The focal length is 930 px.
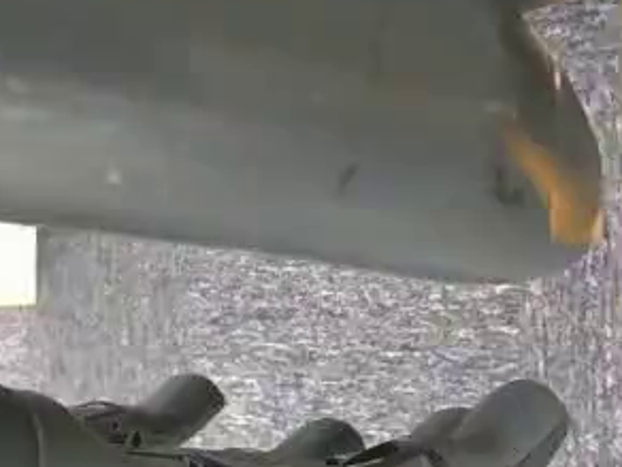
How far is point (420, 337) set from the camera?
952 millimetres

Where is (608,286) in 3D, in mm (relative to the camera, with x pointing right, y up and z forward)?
(258, -47, 800)

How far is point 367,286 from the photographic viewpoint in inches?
39.94

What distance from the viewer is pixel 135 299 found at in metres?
1.36

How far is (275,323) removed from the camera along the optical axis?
3.691 ft

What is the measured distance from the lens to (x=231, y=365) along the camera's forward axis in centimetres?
118.6

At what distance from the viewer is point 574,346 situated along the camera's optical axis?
2.687ft

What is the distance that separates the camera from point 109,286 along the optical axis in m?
1.42

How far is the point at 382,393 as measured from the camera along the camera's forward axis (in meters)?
0.99

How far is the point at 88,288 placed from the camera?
1.46 metres
